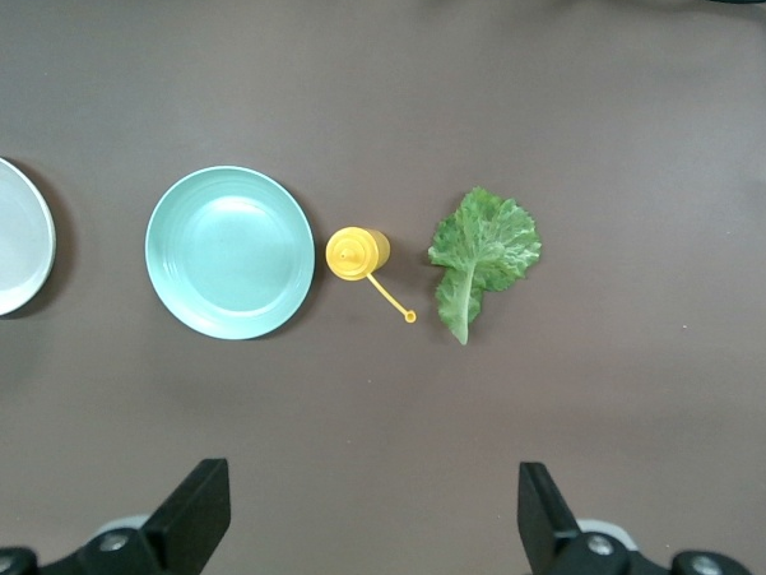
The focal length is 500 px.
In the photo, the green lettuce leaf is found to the right of the gripper.
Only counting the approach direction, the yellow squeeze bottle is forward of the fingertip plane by 27.8 cm.
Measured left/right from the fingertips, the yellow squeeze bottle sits 3.2 cm to the left.
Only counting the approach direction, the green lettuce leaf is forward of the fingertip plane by 40.2 cm.
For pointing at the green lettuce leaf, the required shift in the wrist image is up.
